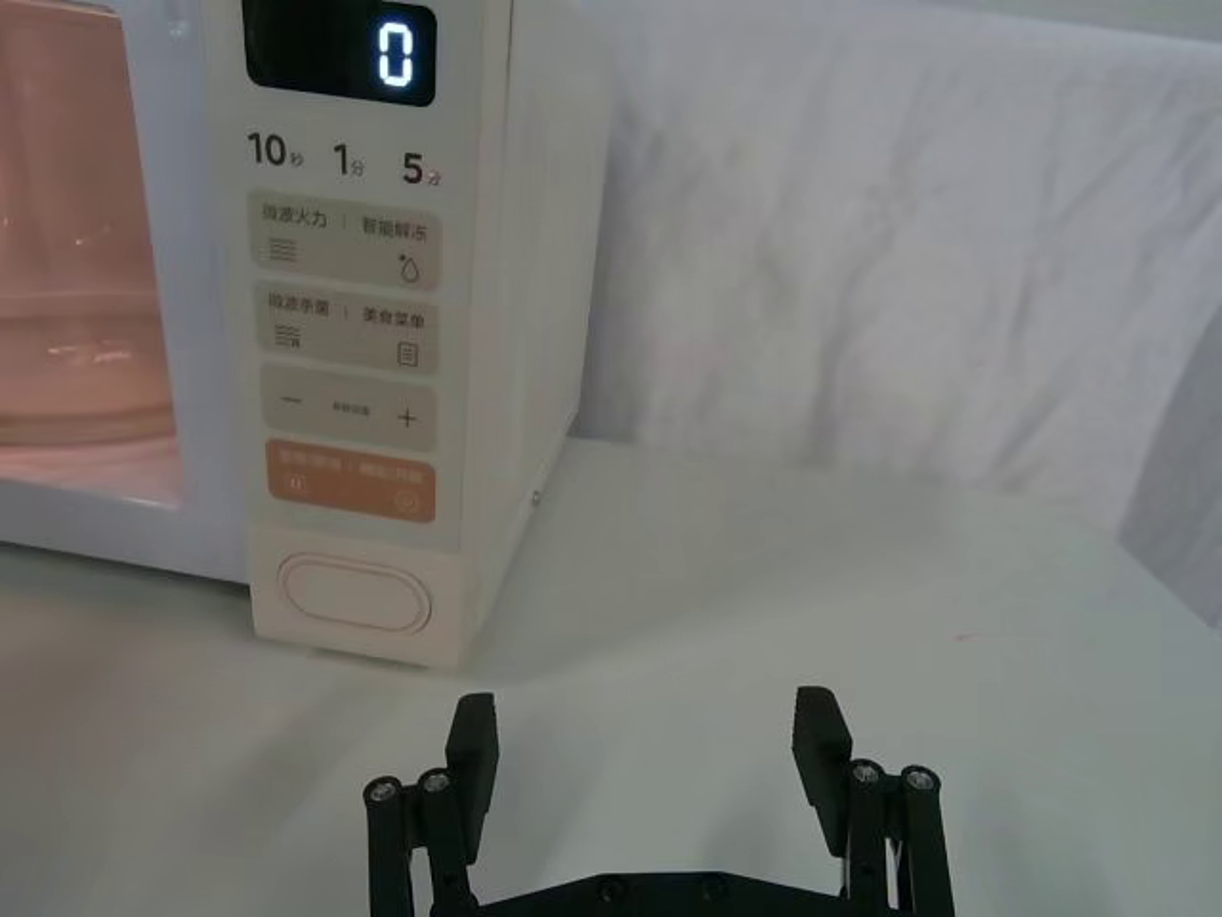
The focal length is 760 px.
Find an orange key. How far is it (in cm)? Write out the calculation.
Location: (350, 482)
Edge pixels: (266, 467), (434, 494)
Apparent size = sqrt((434 - 266)^2 + (494 - 467)^2) = 170 px
Physical size ≈ 5.8 cm
Depth = focal length * physical size / apparent size = 760 * 5.8 / 170 = 25.9 cm
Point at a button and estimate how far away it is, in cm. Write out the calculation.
Location: (359, 593)
Edge pixels: (279, 579), (431, 608)
Apparent size = sqrt((431 - 279)^2 + (608 - 579)^2) = 155 px
Physical size ≈ 5.7 cm
Depth = focal length * physical size / apparent size = 760 * 5.7 / 155 = 27.9 cm
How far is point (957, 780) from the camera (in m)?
0.282
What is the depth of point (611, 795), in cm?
25.7
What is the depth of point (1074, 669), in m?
0.353
